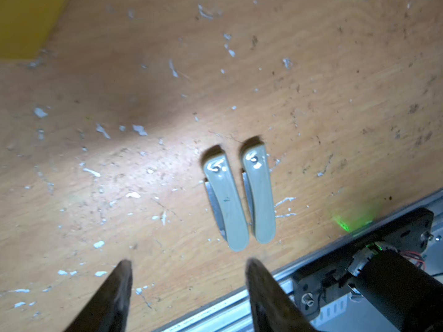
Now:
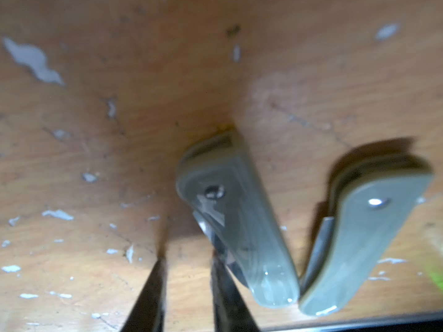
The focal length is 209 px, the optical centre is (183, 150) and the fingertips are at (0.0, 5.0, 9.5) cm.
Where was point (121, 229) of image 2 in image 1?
[160, 199]
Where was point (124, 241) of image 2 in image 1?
[161, 207]
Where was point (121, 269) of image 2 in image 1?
[158, 231]
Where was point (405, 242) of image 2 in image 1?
[287, 185]
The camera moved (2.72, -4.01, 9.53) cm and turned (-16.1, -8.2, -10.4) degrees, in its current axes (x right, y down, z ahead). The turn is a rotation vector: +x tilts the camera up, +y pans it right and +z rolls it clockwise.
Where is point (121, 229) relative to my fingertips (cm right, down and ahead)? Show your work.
Match in image 1: (160, 199)
Lens distortion: small
Without the rotation = (160, 199) rotated by (16.1, 8.2, 10.4) degrees = (187, 137)
Parallax in y = 137 - 229 = -92 px
Pixels from centre = 137 - 150 = -13 px
Depth = (focal length × move down - pixels from centre × move ahead) / parallax = (209 × (-4.01) - (-13) × 9.53) / (-92) = (-838.09 - (-123.89)) / (-92) = -714.2 / (-92) = 7.8 cm
Right of the camera ≈ -2.3 cm
Down from the camera ≈ 2.7 cm
Offset = (right, down, depth) - fingertips = (-2.3, 2.7, 7.8) - (0.0, 5.0, 9.5) = (-2.3, -2.3, -1.7) cm
If I closed now, would that point be between the fingertips? no
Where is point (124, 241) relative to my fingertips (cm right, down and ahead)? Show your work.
Match in image 1: (161, 207)
Lens distortion: small
Without the rotation = (161, 207) rotated by (16.1, 8.2, 10.4) degrees = (187, 145)
Parallax in y = 145 - 241 = -96 px
Pixels from centre = 145 - 150 = -5 px
Depth = (focal length × move down - pixels from centre × move ahead) / parallax = (209 × (-4.01) - (-5) × 9.53) / (-96) = (-838.09 - (-47.65)) / (-96) = -790.44 / (-96) = 8.2 cm
Right of the camera ≈ -2.3 cm
Down from the camera ≈ 3.3 cm
Offset = (right, down, depth) - fingertips = (-2.3, 3.3, 8.2) - (0.0, 5.0, 9.5) = (-2.3, -1.7, -1.3) cm
If I closed now, would that point be between the fingertips? no
